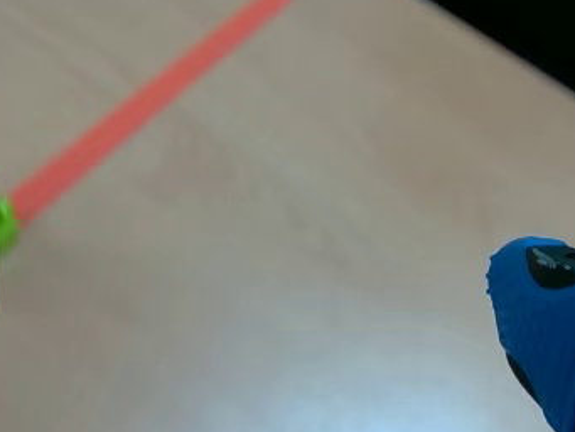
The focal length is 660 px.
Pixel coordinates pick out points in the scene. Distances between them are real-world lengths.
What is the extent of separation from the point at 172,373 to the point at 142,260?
6.6 centimetres

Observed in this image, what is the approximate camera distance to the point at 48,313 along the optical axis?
32.5 centimetres

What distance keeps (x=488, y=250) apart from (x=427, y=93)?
14.0 centimetres

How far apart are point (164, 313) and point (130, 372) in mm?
37

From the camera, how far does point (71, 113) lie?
0.399 metres

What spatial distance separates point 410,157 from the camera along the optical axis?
1.527 ft

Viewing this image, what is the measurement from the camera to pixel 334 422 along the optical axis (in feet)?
1.105

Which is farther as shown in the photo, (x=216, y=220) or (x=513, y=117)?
(x=513, y=117)

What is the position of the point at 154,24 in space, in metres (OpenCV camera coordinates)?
(-0.093, -0.133, 0.464)

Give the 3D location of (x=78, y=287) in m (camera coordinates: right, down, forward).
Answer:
(-0.107, 0.037, 0.337)

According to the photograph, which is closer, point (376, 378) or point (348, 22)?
point (376, 378)

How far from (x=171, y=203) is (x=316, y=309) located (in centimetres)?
10.3

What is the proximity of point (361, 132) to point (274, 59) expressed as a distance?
0.083 meters

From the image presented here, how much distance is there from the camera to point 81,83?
0.415m

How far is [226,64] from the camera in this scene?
1.519 feet

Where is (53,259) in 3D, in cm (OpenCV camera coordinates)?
(-12.2, 2.2, 34.2)

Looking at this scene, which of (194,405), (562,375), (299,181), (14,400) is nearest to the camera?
(562,375)

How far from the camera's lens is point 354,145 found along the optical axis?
45.6 centimetres

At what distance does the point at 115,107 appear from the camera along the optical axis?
1.352 ft

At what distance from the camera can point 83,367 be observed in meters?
0.315

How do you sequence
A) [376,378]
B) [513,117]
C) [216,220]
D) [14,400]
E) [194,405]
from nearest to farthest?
1. [14,400]
2. [194,405]
3. [376,378]
4. [216,220]
5. [513,117]

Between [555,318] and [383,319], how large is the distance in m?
0.290

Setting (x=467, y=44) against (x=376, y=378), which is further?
(x=467, y=44)
